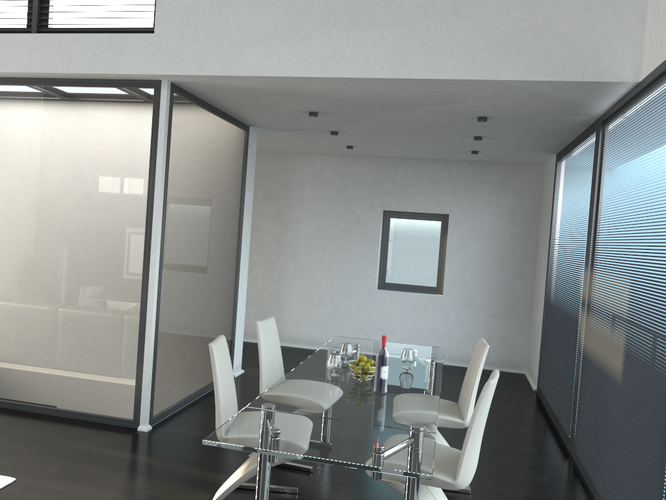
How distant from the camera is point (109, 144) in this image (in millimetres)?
4510

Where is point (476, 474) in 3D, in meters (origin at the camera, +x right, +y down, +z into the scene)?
(1.02, 1.59, 4.09)

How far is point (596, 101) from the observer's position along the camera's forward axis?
162 inches

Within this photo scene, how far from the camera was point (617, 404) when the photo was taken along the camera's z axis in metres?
3.49

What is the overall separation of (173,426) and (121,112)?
250 cm

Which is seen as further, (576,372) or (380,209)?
(380,209)

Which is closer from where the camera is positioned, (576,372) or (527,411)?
(576,372)

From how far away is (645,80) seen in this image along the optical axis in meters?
3.46

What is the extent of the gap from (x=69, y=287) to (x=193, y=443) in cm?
159

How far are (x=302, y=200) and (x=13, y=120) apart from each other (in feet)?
13.2

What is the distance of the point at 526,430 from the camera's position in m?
5.14

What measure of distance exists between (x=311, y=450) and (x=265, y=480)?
0.71 metres

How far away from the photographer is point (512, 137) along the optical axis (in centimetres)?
567

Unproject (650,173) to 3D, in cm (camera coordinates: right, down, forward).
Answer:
(183, -44, 334)

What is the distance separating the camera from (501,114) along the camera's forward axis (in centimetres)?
473

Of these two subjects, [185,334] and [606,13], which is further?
[185,334]

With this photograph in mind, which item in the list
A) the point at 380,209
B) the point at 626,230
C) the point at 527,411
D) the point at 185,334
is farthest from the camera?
the point at 380,209

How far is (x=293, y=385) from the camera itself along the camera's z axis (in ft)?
10.9

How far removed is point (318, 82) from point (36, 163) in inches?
94.4

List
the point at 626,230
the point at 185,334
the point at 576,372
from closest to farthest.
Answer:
the point at 626,230, the point at 576,372, the point at 185,334

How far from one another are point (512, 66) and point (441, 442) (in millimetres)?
2548

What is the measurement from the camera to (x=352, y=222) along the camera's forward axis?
312 inches

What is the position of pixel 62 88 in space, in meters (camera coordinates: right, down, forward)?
(-2.15, -1.29, 4.59)
